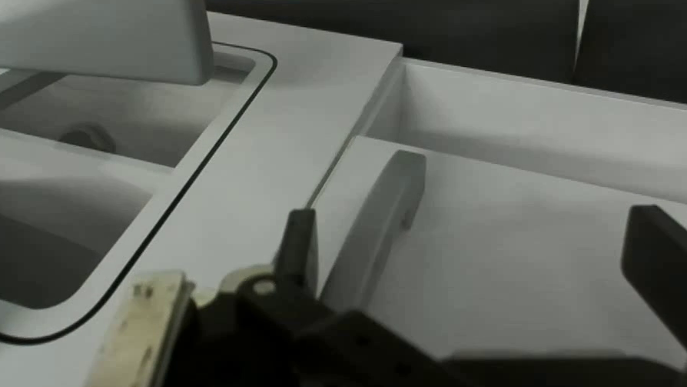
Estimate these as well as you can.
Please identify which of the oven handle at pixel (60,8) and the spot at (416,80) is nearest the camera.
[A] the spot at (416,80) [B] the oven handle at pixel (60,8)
B
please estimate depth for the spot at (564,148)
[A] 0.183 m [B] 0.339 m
B
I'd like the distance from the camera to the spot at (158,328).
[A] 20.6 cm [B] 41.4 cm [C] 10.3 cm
C
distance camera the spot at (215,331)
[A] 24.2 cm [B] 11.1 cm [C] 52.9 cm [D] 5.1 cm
B
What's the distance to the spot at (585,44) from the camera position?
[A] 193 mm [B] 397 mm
B
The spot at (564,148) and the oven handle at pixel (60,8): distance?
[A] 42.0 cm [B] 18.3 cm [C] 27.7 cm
C
